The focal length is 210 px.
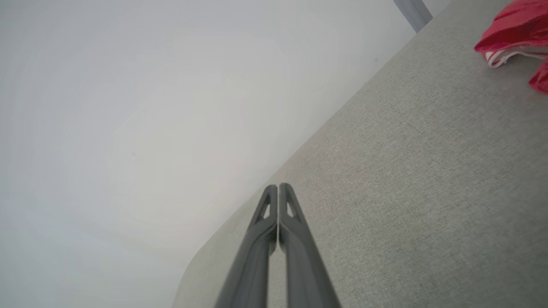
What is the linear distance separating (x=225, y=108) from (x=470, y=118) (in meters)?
0.450

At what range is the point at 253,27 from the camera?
0.462 m

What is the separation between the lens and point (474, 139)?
0.559 ft

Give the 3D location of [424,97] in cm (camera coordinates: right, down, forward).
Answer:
(17.5, -6.3, 24.0)

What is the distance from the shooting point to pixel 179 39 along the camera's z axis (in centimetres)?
44.9

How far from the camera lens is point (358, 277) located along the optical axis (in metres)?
0.193

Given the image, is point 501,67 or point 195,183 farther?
point 195,183

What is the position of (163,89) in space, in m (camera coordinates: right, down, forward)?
(-0.253, -0.145, 0.481)

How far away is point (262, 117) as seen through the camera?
53.5 cm

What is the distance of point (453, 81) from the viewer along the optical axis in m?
0.219

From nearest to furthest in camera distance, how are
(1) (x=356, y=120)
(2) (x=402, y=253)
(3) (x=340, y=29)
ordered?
(2) (x=402, y=253) < (1) (x=356, y=120) < (3) (x=340, y=29)

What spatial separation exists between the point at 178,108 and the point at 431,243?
0.519m

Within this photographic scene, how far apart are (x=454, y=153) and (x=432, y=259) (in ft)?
0.301

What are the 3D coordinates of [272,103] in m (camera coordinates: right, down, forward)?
(-0.001, -0.121, 0.525)

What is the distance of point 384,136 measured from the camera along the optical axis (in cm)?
25.8

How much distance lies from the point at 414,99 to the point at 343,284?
0.224 metres

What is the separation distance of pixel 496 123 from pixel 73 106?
717 millimetres

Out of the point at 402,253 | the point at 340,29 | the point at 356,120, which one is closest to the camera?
the point at 402,253

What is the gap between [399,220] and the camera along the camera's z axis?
19.0 cm

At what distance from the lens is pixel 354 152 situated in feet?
0.946

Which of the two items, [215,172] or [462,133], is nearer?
[462,133]

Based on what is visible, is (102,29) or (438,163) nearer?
(438,163)

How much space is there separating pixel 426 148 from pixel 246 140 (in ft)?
1.354
